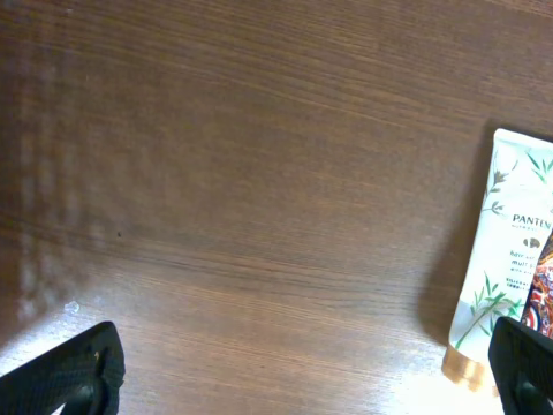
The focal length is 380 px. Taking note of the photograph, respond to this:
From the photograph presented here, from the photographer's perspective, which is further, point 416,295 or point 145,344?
point 145,344

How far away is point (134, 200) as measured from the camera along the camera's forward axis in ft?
1.095

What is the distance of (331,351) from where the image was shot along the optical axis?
1.144 ft

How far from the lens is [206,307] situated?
1.146 ft

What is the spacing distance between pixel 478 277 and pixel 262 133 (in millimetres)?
219

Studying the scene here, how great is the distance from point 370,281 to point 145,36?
278 millimetres

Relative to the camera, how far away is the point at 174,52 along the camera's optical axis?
0.306 meters

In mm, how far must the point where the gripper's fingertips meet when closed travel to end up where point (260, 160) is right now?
235

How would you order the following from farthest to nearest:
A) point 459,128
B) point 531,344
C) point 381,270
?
point 381,270 → point 459,128 → point 531,344

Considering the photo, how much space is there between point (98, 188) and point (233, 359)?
197 mm

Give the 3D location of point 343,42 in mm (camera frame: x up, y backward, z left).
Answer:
(131, -293, -54)

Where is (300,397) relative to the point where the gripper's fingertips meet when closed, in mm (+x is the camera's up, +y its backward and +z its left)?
(-151, -267, -16)

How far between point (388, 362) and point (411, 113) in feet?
0.754

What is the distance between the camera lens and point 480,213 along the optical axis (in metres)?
0.303

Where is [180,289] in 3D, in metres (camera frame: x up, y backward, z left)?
(-0.075, -0.348, 0.086)

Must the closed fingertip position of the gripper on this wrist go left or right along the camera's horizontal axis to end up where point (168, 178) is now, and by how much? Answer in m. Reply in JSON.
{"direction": "left", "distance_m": 0.098}

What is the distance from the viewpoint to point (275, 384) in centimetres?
36.1

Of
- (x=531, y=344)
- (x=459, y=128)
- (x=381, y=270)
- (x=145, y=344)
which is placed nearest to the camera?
(x=531, y=344)

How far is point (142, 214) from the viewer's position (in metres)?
0.336

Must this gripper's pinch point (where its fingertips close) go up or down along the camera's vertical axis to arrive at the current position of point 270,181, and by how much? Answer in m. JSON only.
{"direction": "up", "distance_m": 0.056}

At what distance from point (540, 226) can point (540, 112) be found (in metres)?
0.095

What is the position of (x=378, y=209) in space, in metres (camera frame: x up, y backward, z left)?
(-0.001, -0.318, -0.089)

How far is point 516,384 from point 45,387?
0.098 metres

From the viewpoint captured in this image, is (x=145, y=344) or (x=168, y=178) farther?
(x=145, y=344)

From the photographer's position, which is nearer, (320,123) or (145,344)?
(320,123)

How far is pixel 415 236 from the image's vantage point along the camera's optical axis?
320 millimetres

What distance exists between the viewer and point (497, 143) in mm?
290
